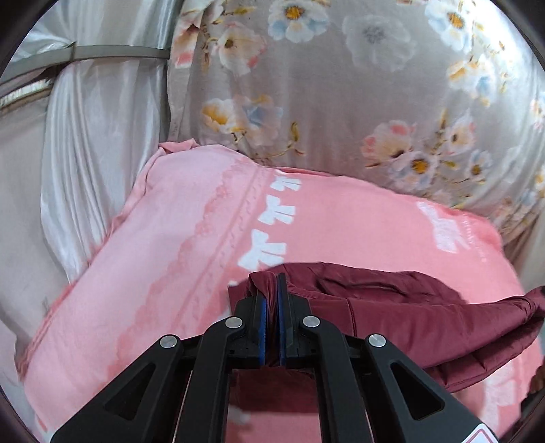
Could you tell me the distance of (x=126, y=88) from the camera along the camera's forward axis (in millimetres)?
337

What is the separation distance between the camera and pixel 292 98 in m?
0.539

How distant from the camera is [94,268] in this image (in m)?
0.322

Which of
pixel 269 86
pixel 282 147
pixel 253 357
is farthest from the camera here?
pixel 282 147

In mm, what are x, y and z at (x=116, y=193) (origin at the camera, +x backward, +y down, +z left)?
(-454, -100, 426)

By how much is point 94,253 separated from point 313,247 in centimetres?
52.5

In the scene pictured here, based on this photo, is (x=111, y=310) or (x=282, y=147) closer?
(x=111, y=310)

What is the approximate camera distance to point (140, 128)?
0.475 m

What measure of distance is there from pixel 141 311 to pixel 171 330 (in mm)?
66

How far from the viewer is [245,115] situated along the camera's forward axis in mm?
616

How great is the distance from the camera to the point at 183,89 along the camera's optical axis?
487 mm

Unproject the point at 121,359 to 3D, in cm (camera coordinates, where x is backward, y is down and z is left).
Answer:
(-20.9, 19.3, 22.7)

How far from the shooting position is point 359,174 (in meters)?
0.705

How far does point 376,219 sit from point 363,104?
346mm

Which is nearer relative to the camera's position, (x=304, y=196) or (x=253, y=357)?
(x=253, y=357)

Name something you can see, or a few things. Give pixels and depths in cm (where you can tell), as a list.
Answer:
- dark red padded garment (402, 307)
- pink blanket (191, 239): 43.7 cm

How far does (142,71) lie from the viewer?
366mm

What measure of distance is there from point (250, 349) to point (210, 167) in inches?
23.03
